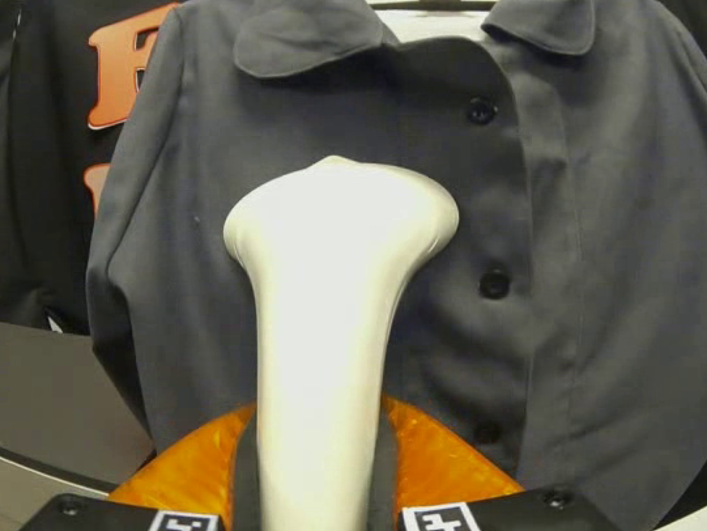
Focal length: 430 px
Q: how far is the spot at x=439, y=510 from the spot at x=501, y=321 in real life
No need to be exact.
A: ~0.14 m
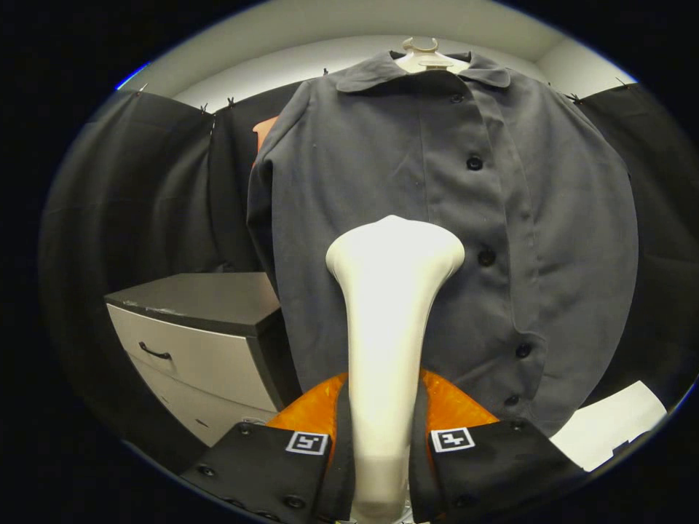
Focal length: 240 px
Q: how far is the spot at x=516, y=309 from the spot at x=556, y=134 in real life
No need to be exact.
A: ~0.24 m
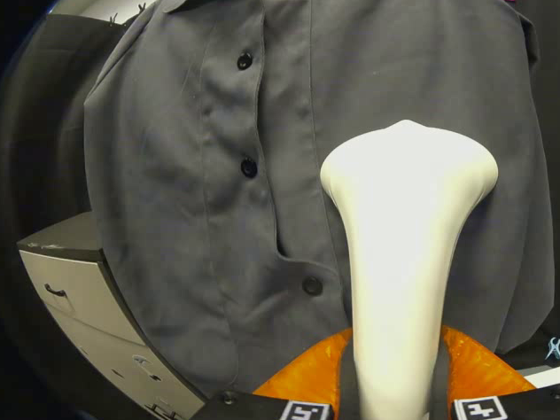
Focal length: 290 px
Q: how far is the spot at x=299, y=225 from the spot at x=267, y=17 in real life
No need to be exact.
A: ~0.20 m
